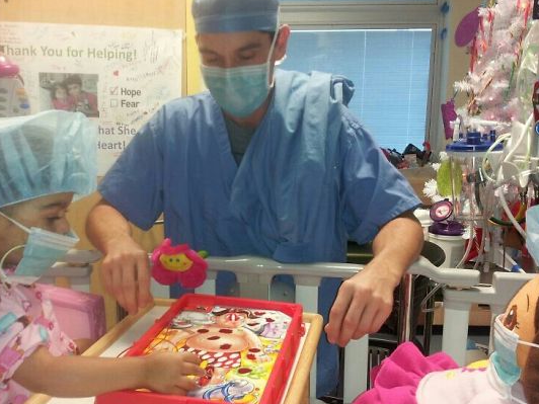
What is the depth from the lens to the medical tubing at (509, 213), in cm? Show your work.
Opposite edges: (497, 188), (523, 237)
Actual size across the view: about 17.3 cm
Apparent size = sqrt((523 - 497)^2 + (237 - 188)^2) = 55 px
Focal length: about 600 px
Distance = focal length * actual size / apparent size = 600 * 17.3 / 55 = 188.7 cm
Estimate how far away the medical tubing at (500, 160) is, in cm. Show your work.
Opposite edges: (508, 132), (487, 181)
Actual size across the view: about 19.5 cm
Apparent size = sqrt((508 - 487)^2 + (181 - 132)^2) = 53 px
Distance = focal length * actual size / apparent size = 600 * 19.5 / 53 = 220.8 cm
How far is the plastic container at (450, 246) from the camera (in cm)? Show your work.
Opposite edges: (449, 220), (448, 267)
Actual size across the view: about 21.2 cm
Apparent size = sqrt((449 - 448)^2 + (267 - 220)^2) = 47 px
Distance = focal length * actual size / apparent size = 600 * 21.2 / 47 = 270.6 cm
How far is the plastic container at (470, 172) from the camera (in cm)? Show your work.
Opposite edges: (476, 130), (457, 219)
Actual size across the view: about 36.5 cm
Apparent size = sqrt((476 - 457)^2 + (219 - 130)^2) = 91 px
Distance = focal length * actual size / apparent size = 600 * 36.5 / 91 = 240.7 cm
